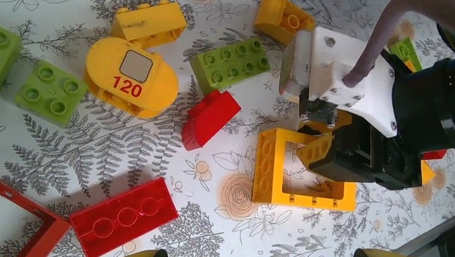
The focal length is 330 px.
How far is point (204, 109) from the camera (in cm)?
25.3
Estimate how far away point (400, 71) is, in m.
0.247
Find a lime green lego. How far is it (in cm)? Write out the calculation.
Position in the image: (219, 68)
Edges: (223, 47), (236, 82)
Size in pixels = √((236 − 223)² + (82 − 47)²) = 37 px
Physical size ≈ 3.0 cm
Depth = focal length × physical size / size in pixels = 330 × 3.0 / 37 = 26.8 cm
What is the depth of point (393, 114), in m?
0.219
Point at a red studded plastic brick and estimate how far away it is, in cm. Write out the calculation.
Position in the image: (105, 225)
Edges: (115, 197), (134, 239)
Size in pixels = √((134 − 115)² + (239 − 197)²) = 46 px
Physical size ≈ 3.1 cm
Depth = focal length × physical size / size in pixels = 330 × 3.1 / 46 = 22.2 cm
